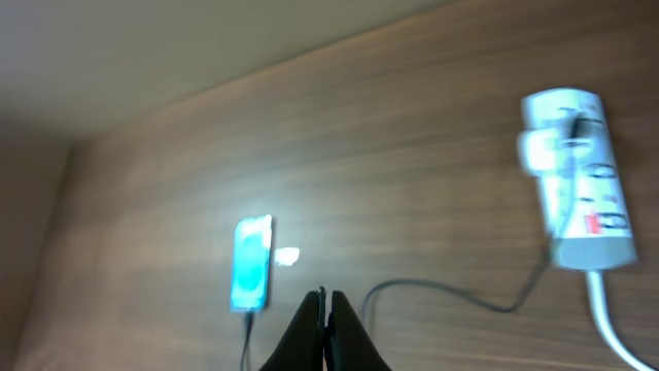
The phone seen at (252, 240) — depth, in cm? 56 centimetres
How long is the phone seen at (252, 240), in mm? 150 millimetres
